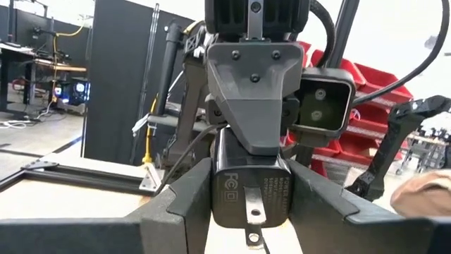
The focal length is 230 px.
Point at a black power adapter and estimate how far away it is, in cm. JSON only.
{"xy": [243, 170], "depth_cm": 8.8}
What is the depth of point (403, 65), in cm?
343.1
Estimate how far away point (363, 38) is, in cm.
324.1
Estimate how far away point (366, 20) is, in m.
3.194
